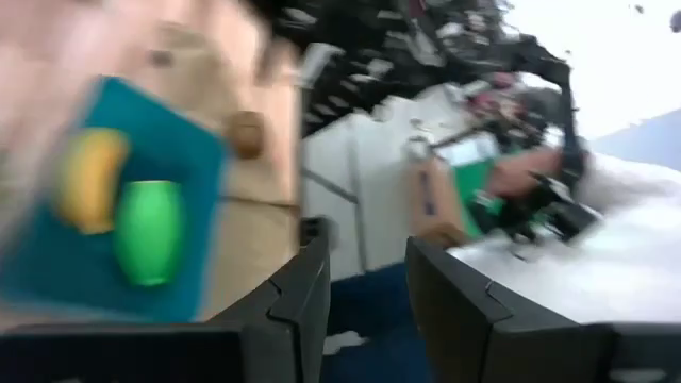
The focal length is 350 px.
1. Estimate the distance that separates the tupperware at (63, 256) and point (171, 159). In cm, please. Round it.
14 cm.
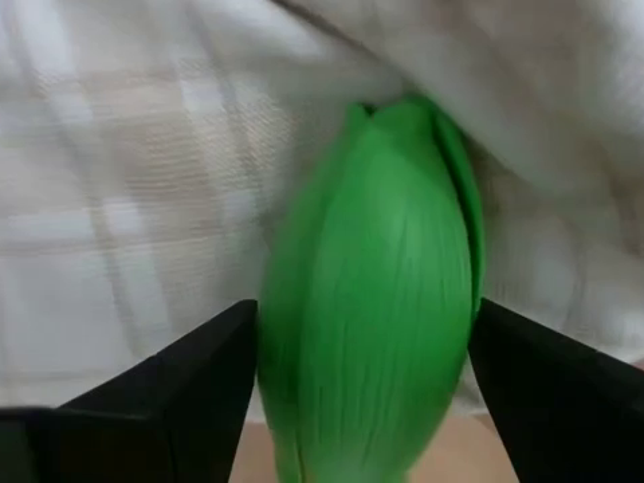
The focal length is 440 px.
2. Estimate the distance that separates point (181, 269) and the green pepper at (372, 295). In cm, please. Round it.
5 cm.
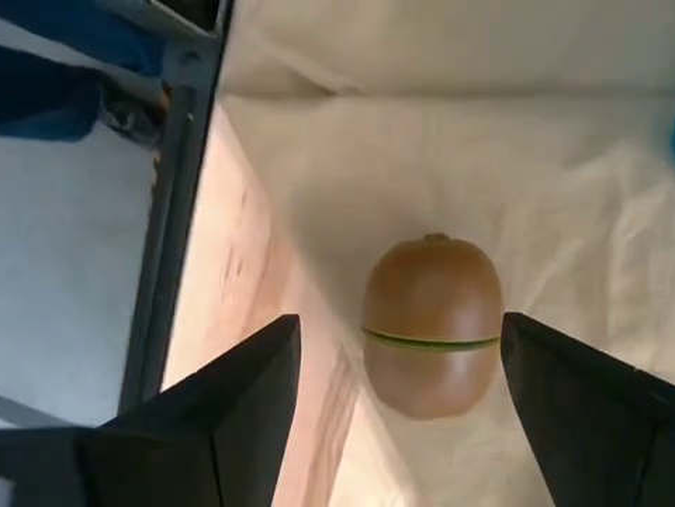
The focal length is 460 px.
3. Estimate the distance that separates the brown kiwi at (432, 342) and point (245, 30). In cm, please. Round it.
15 cm.
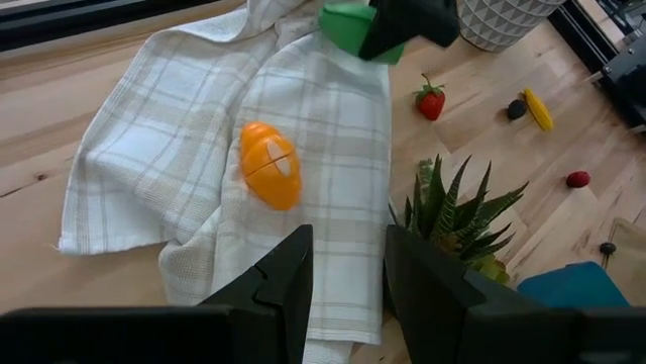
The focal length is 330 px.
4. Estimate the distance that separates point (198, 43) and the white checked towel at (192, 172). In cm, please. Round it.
14 cm.
